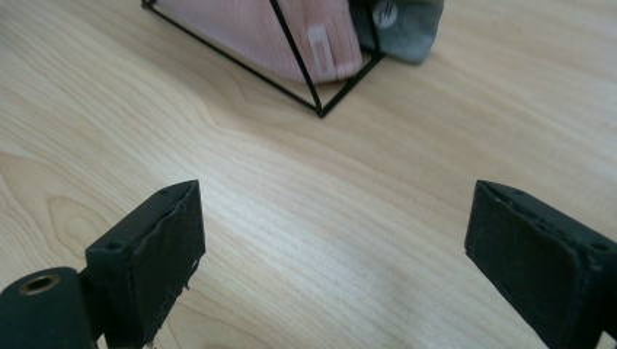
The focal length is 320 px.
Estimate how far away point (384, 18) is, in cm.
20.3
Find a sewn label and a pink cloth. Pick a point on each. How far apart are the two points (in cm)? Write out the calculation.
Sewn label: pixel (317, 35), depth ~ 17.3 cm
Pink cloth: pixel (239, 22), depth ~ 20.0 cm
Difference in the image plane ~ 5.3 cm
Depth difference = 20.0 - 17.3 = 2.7 cm
Distance = sqrt(difference in the image plane**2 + depth difference**2) = sqrt(5.3**2 + 2.7**2) = 5.9 cm
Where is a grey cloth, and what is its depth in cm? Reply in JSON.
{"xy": [405, 18], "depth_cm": 20.0}
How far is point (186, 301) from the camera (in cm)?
14.7
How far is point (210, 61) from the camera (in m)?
0.227
